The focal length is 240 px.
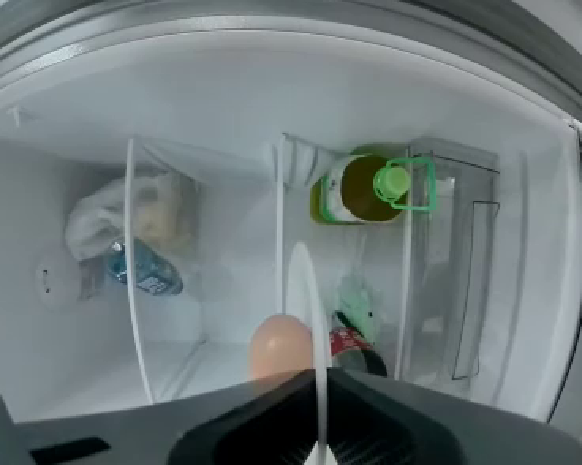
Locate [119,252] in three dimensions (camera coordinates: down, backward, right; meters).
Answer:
(0.024, -0.330, -0.261)

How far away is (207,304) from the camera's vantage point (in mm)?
571

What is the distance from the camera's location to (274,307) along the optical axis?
0.577m

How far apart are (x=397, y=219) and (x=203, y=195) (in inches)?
17.81

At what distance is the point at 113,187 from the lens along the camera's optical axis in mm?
377

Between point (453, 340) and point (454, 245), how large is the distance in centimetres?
13.9

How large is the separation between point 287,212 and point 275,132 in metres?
0.293

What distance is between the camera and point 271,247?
22.87 inches

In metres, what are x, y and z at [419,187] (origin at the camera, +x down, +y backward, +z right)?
(-0.056, -0.254, 0.149)

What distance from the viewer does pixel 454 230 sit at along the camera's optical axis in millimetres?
275

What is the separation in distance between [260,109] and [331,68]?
0.313ft

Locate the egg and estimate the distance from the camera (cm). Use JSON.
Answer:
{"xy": [277, 348], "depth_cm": 13.2}

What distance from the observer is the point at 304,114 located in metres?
0.250

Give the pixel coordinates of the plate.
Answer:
(318,336)

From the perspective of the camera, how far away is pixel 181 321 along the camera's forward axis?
1.861 ft

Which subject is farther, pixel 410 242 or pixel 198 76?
pixel 410 242

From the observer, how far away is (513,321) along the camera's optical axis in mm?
230

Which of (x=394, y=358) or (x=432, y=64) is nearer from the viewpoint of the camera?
(x=432, y=64)

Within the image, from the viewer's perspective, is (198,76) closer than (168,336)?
Yes
